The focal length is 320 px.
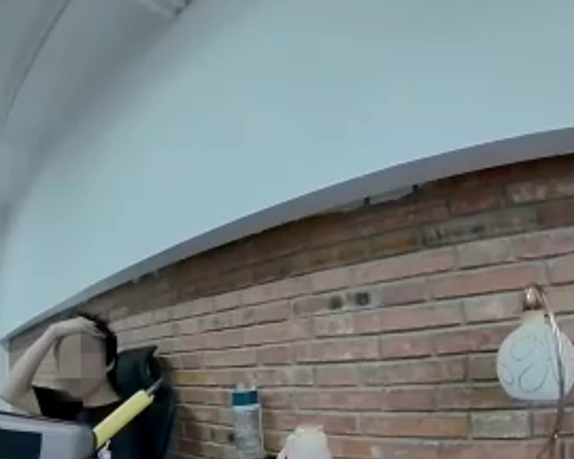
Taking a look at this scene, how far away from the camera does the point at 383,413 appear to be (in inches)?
22.79

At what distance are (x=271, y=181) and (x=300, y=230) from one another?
0.515ft

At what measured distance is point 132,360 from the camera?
3.135 feet

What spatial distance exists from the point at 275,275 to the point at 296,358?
23.2 centimetres

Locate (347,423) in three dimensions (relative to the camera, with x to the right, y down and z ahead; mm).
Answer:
(126, 433, 618)

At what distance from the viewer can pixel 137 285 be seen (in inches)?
51.47

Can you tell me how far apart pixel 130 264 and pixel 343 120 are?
0.848 metres

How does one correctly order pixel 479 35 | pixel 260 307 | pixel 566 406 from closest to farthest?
pixel 566 406 → pixel 479 35 → pixel 260 307

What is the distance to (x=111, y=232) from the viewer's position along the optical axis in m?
1.278

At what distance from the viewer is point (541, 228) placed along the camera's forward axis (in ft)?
1.684

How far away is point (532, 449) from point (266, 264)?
77.7 cm

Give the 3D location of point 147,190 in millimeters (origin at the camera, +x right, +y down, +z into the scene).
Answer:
(-490, -150, 1157)

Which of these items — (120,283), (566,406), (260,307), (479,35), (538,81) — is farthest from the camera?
(120,283)

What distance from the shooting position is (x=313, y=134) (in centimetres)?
74.4

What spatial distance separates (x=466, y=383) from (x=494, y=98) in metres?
0.548

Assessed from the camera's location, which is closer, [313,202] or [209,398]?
[313,202]

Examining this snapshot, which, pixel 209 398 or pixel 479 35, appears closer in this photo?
pixel 479 35

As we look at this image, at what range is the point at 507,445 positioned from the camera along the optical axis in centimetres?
41.1

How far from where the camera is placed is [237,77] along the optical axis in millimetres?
1018

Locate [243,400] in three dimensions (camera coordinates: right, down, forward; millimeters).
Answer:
(-123, 418, 730)

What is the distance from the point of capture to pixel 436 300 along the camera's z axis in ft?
1.948

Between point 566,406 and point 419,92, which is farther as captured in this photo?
point 419,92

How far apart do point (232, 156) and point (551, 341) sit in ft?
2.750
